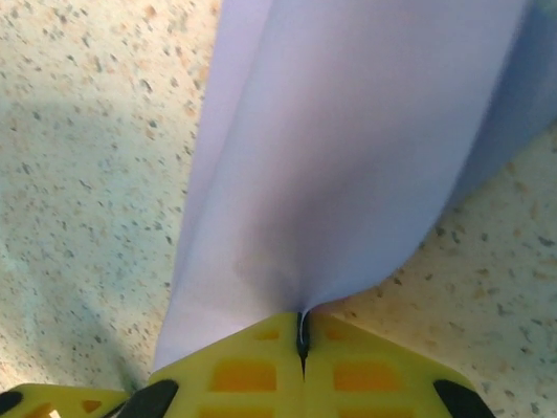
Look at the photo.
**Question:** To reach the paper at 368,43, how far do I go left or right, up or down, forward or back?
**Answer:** Right: 11 millimetres; up: 62 millimetres; forward: 8 millimetres

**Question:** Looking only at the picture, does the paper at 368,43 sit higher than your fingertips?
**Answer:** Yes

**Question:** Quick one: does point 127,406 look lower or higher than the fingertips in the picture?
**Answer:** Lower

